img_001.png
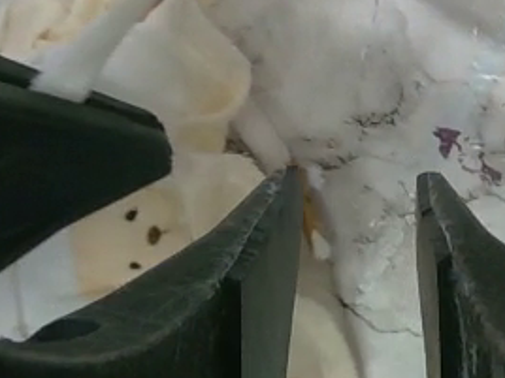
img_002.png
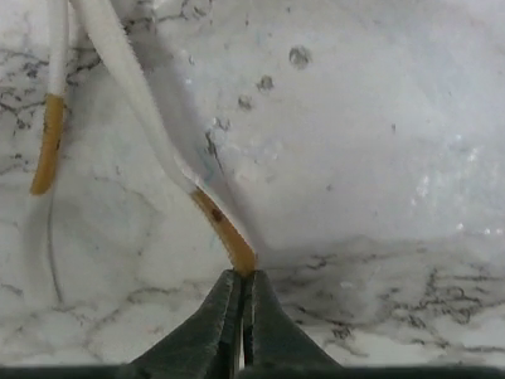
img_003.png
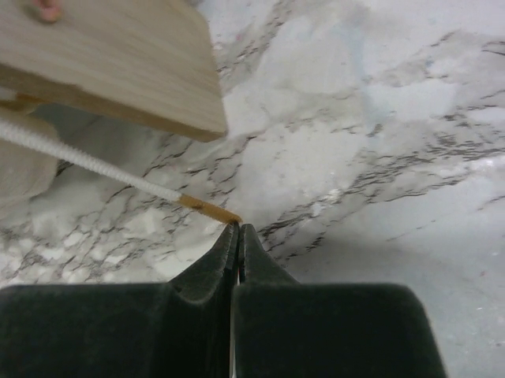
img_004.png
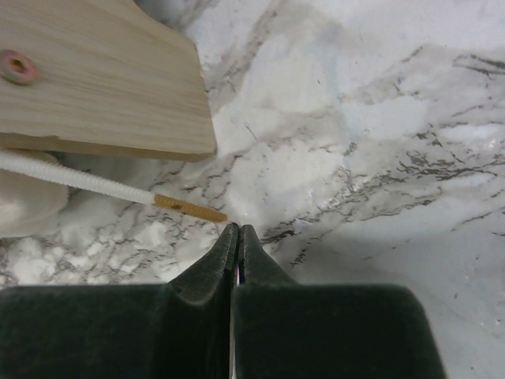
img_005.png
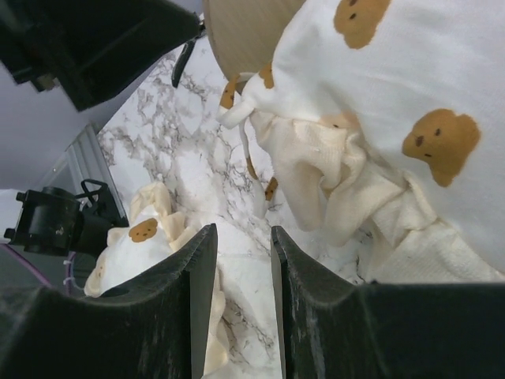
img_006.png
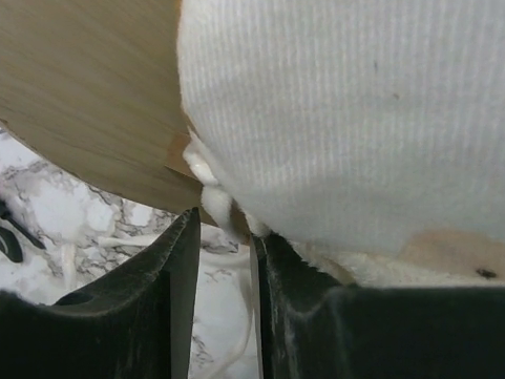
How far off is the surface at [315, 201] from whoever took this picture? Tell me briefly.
Close to 7.7 cm.
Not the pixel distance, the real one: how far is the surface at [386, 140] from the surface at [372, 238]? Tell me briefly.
2.2 cm
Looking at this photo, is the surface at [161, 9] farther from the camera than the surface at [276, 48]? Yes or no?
Yes.
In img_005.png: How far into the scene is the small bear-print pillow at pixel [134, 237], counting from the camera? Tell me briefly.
About 39.9 cm.
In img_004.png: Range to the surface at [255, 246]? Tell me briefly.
Somewhere near 11.2 cm.
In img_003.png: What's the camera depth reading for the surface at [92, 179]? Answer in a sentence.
The surface at [92, 179] sits about 22.6 cm away.
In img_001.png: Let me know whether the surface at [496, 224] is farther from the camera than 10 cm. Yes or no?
Yes.
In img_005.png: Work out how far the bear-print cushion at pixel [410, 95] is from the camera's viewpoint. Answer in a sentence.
The depth is 14.5 cm.
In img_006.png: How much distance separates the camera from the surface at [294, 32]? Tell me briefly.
Close to 6.0 cm.
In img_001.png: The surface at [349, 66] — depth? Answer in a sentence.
The surface at [349, 66] sits about 23.4 cm away.
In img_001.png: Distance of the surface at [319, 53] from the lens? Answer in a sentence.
It's roughly 23.9 cm from the lens.
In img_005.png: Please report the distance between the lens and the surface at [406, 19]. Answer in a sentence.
That's 13.7 cm.
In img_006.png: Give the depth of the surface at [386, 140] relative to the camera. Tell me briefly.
Roughly 6.2 cm from the viewpoint.
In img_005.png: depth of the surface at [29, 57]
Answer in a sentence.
The surface at [29, 57] sits about 14.2 cm away.
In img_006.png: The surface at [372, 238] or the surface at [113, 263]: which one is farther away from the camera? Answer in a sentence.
I think the surface at [113, 263].
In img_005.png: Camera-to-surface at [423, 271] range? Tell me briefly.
About 16.1 cm from the camera.
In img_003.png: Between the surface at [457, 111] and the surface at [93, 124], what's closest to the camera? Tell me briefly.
The surface at [457, 111], I think.
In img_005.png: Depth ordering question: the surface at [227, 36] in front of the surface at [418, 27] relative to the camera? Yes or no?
No.
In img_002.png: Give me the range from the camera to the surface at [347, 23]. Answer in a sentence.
It's roughly 12.6 cm from the lens.
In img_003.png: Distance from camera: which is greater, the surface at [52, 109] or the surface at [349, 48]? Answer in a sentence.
That's the surface at [52, 109].
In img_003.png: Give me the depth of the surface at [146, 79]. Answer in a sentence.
I'd say 12.3 cm.
